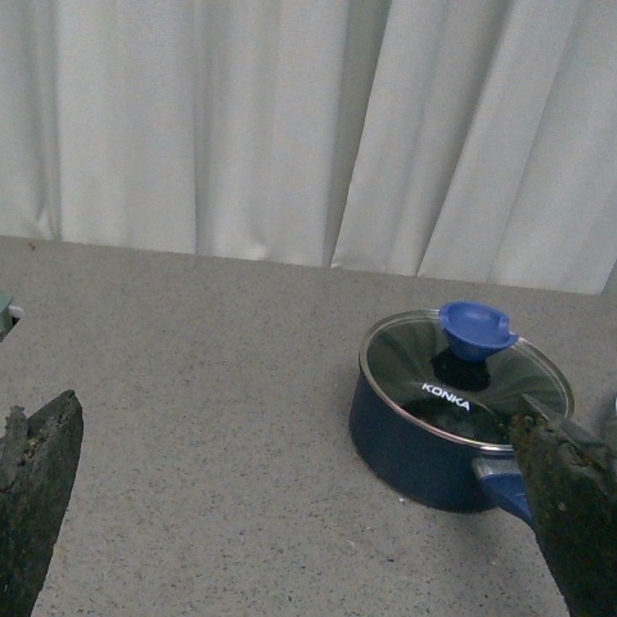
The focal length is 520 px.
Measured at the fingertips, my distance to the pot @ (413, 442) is 31.0 centimeters.
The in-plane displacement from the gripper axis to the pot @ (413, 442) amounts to 11.5 centimeters to the right and 20.4 centimeters down.
